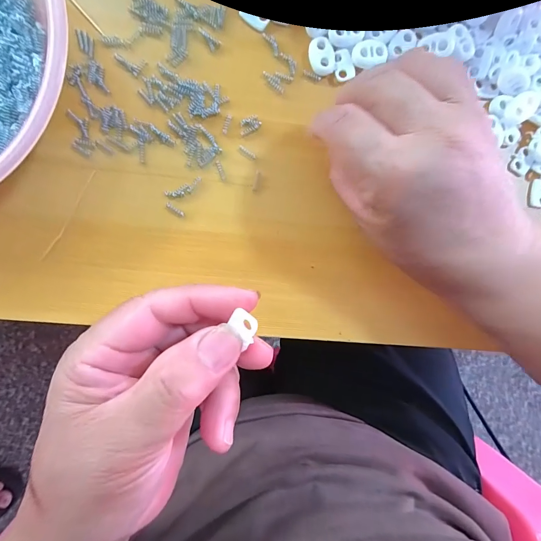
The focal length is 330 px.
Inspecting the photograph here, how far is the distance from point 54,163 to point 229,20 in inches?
5.29

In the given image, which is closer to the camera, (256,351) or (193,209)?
(256,351)

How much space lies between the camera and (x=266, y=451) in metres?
0.245

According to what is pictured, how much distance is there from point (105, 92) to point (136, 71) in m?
0.023

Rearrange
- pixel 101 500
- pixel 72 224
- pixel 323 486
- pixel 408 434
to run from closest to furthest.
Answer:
pixel 101 500, pixel 72 224, pixel 323 486, pixel 408 434

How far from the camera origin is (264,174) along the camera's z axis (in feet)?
0.669

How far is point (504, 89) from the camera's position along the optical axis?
21.3 cm

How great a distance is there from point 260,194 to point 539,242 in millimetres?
145

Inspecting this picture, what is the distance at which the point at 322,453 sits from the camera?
24.4cm

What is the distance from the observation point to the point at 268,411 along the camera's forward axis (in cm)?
27.9

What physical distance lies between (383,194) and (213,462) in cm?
21.9

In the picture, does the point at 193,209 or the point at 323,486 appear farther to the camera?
the point at 323,486

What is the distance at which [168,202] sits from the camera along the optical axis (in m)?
0.199

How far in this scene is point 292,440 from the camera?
253 mm

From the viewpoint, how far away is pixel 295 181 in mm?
205

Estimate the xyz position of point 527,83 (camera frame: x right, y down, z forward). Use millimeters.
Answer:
(163, -118, 211)

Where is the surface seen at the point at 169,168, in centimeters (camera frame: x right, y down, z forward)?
(-6.1, -6.1, 20.0)

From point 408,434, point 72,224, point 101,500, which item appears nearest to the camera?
point 101,500

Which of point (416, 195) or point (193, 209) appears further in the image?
point (193, 209)

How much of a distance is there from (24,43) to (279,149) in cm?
14.3

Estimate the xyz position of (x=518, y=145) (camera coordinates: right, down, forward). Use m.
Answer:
(0.164, -0.083, 0.220)

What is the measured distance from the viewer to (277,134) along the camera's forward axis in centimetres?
20.5

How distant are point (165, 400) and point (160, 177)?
133 mm
